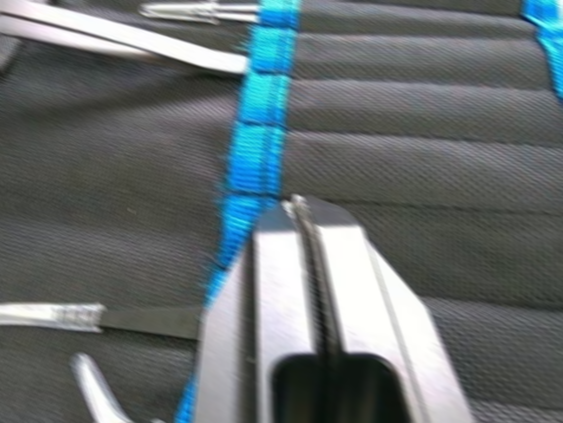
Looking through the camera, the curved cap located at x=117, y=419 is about 8.3 centimeters away.
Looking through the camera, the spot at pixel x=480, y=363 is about 9.2 centimeters away.
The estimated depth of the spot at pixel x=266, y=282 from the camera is 6.9 centimeters.
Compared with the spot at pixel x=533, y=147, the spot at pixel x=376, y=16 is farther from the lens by 2.5 centimeters.
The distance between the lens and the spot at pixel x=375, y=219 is 10.5 centimeters.
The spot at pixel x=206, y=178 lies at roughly 10.9 centimeters from the camera.
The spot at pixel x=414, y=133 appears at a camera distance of 11.6 centimeters.
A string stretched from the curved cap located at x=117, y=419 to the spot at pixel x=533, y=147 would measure 11.0 centimeters.
